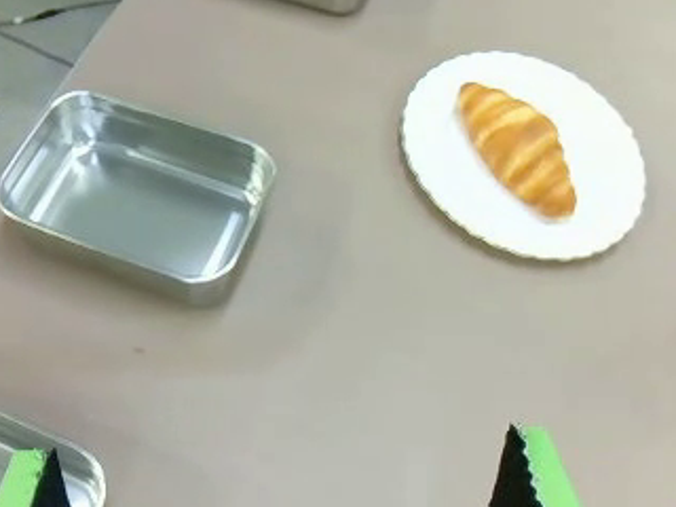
1. At what distance from the camera does the bread at (518, 146) appear? Tell me briefly.
About 62.9 cm.
2. Camera distance of the surface at (577, 64)? Tell me briefly.
It's 73.9 cm away.
3. Is it more than 76 cm from the camera to the surface at (53, 47)? Write 1 for yes and 0 for no.
1
4. Estimate the true distance between the bread at (518, 146) and the surface at (372, 463). Tell me briefly.
I get 29.0 cm.
5. Estimate the camera's range to the surface at (85, 328). Tell me briefly.
Looks like 52.3 cm.
6. Estimate the distance from the camera to the surface at (372, 463). Tell me briefly.
50.7 cm, roughly.
7. How far off is the surface at (560, 134) from whoever took this picture? Tell me briefly.
Roughly 67.8 cm.
